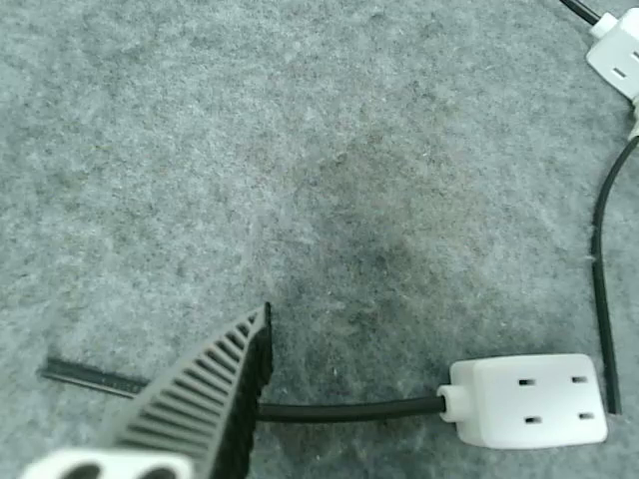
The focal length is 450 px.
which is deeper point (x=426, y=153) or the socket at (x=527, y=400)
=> point (x=426, y=153)
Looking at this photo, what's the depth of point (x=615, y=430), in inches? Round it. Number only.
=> 7
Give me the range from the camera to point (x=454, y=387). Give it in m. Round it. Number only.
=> 0.15
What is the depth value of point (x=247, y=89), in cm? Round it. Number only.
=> 18
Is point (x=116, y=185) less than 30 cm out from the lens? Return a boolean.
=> true
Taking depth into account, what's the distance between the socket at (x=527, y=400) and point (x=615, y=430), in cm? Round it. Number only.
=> 6
